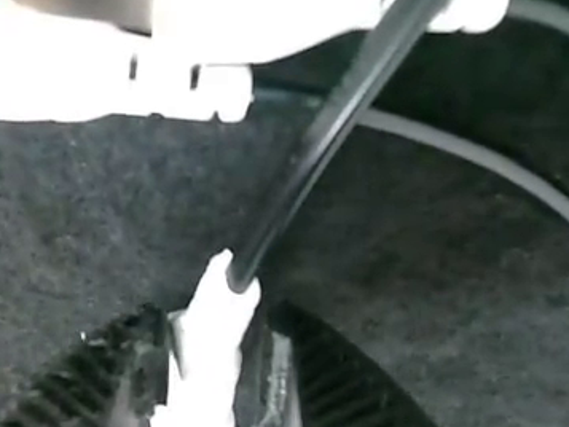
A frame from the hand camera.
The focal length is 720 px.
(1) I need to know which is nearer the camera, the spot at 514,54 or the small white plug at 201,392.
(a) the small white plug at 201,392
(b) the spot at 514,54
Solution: b
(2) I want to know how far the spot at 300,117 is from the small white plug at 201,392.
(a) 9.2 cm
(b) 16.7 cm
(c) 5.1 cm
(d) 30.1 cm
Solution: c
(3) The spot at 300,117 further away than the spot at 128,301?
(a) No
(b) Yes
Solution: a
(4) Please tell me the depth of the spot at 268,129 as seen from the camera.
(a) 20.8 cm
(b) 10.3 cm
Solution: b
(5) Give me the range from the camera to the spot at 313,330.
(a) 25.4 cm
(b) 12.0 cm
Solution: b
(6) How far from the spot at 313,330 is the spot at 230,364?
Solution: 1.5 cm
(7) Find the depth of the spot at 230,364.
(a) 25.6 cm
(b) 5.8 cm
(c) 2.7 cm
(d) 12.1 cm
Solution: d
